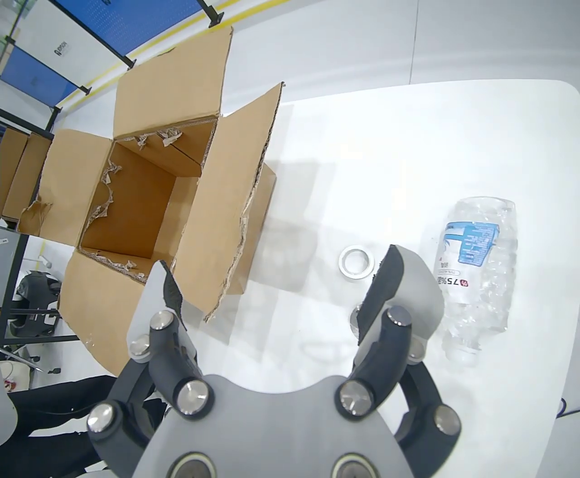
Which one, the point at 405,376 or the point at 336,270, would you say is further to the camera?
the point at 336,270

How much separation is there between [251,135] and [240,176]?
4.3 cm

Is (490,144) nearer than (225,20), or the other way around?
(490,144)

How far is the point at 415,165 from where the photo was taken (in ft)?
1.012

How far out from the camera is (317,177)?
377 mm

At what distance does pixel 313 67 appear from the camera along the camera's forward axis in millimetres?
1256

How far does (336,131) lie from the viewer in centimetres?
38.0

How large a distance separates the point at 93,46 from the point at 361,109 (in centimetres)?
329.8

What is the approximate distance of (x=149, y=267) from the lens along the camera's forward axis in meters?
0.398

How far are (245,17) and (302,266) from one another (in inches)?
92.71

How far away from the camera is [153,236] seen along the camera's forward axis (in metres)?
0.523

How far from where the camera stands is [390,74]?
3.366ft

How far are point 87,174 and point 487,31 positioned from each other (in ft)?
5.348

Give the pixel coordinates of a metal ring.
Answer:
(358, 263)

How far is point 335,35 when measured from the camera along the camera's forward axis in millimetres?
1246

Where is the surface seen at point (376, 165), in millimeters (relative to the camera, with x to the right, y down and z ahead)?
(142, -113, 335)

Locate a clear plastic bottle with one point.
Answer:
(479, 272)

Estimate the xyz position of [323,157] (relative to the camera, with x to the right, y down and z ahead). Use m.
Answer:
(0.068, -0.142, 0.380)

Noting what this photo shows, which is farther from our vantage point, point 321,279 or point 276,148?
point 276,148
